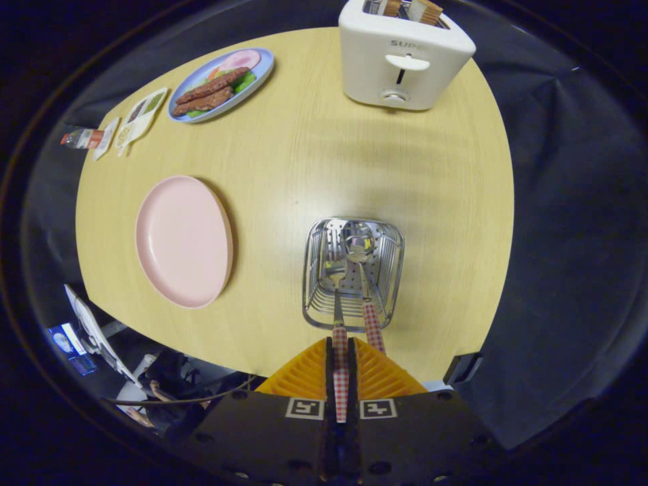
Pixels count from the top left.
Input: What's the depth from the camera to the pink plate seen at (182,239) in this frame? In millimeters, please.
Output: Approximately 292mm.
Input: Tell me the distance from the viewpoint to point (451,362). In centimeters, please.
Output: Approximately 27.2cm.
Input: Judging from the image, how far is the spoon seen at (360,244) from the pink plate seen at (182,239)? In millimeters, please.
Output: Approximately 271mm.
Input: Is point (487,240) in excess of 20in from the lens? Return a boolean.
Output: False
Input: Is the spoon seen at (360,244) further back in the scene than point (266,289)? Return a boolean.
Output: False
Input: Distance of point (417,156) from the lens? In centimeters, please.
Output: Approximately 24.5cm.
